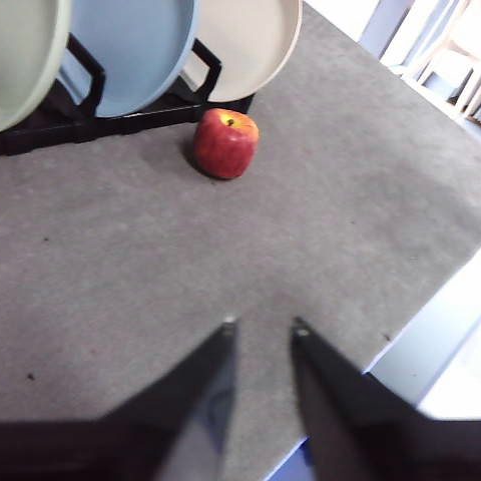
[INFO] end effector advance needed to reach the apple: 38 cm
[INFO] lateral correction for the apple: left
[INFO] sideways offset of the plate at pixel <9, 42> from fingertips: left 23 cm
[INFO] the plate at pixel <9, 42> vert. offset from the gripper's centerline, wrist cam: up 10 cm
